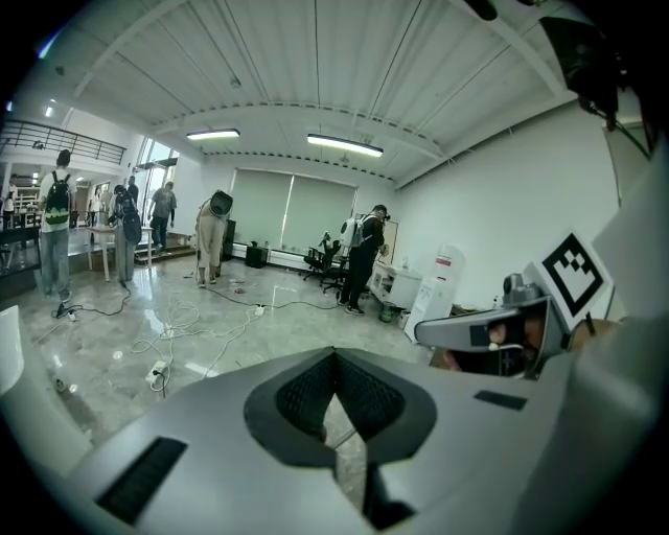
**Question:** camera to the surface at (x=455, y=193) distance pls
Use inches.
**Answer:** Roughly 72.1 inches.

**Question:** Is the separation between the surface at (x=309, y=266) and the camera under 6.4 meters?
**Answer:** Yep.

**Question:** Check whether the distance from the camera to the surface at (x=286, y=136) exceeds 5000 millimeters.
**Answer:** Nope.

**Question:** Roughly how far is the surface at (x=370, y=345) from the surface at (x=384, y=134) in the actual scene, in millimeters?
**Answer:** Roughly 2834 millimeters.

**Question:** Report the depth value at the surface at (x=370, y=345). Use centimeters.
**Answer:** Roughly 166.4 centimeters.

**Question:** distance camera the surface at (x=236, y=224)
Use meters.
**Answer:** Roughly 4.193 meters.

